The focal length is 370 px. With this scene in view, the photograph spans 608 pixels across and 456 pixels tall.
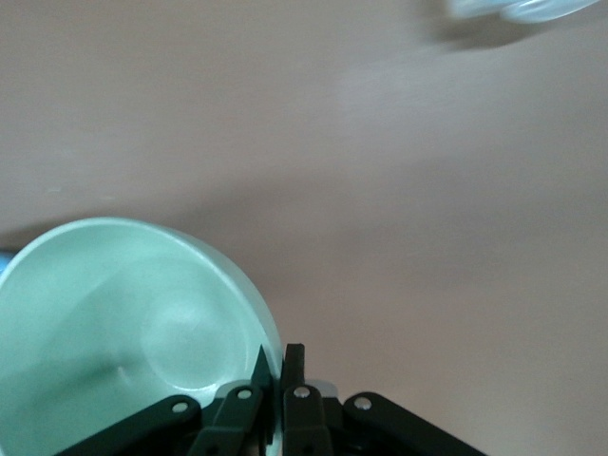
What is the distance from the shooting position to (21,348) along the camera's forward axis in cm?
16.6

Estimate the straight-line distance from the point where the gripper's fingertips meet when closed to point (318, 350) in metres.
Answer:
0.271

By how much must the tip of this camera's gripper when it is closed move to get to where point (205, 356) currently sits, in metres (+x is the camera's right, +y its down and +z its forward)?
(-0.045, 0.011, 0.040)

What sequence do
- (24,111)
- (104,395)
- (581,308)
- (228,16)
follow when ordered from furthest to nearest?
1. (581,308)
2. (24,111)
3. (228,16)
4. (104,395)

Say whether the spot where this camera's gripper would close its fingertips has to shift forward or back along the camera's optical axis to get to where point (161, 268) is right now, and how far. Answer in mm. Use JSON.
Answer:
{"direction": "forward", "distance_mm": 27}

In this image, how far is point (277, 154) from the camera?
0.370 metres

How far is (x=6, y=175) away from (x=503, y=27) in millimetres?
519

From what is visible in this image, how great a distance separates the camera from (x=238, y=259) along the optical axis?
40.0cm

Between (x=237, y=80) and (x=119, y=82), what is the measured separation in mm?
118

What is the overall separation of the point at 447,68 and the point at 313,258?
0.748 feet

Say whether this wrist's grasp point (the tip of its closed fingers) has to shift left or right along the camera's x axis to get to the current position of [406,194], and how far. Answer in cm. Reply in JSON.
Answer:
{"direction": "right", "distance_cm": 11.2}

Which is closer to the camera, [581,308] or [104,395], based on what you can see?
[104,395]

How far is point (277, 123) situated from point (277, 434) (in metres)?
0.293

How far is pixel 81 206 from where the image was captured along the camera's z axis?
1.289ft

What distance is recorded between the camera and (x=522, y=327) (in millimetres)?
403

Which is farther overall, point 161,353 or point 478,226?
point 478,226

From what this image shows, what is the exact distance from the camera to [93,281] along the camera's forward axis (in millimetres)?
185

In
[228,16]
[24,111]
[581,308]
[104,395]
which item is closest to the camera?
[104,395]

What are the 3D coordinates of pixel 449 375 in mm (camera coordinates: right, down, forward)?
(166, 169, 422)

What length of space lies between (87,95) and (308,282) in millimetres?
295

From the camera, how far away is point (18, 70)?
361mm

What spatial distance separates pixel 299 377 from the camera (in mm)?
130

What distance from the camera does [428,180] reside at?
369 millimetres

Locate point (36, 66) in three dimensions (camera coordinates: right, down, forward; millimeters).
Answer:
(-266, -161, 359)

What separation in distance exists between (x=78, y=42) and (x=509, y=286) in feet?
1.650

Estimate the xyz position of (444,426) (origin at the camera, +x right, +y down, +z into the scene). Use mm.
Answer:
(166, 237, 439)
